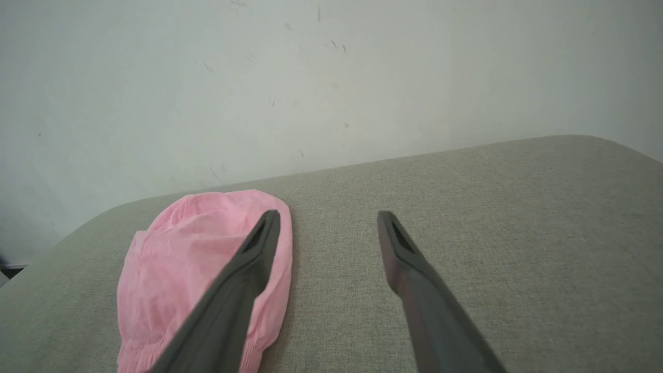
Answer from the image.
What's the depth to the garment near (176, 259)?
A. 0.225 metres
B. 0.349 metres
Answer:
A
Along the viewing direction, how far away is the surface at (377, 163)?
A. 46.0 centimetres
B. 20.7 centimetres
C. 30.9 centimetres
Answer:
A
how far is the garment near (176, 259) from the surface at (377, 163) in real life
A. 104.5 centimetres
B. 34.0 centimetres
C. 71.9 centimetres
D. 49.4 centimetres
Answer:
B
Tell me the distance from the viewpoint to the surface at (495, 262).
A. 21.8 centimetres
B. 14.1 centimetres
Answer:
A
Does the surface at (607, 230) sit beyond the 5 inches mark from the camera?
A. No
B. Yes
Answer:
B
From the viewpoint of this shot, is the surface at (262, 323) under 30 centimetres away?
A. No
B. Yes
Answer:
B
